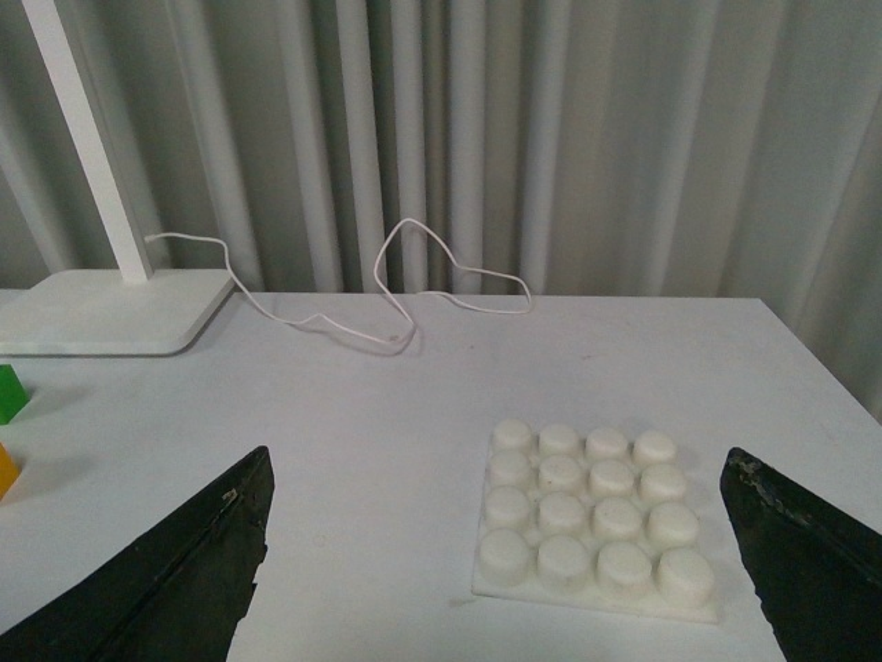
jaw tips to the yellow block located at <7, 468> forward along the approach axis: 19 centimetres
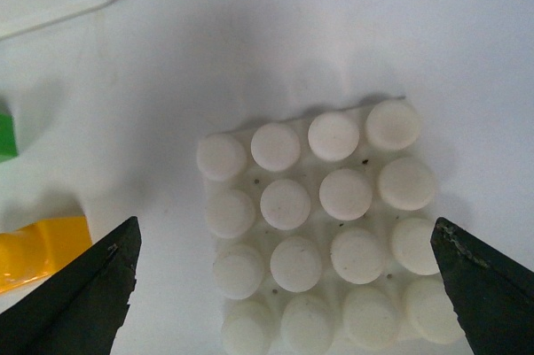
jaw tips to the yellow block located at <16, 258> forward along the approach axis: 5 centimetres
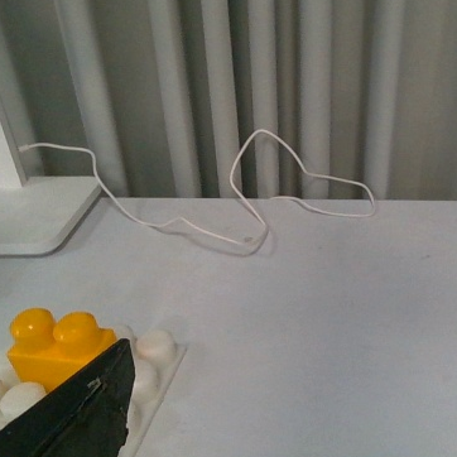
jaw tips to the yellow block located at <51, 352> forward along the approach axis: 15 centimetres
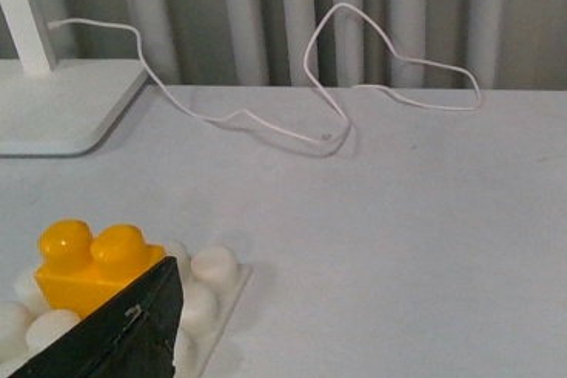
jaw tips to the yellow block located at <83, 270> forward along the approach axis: 15 centimetres
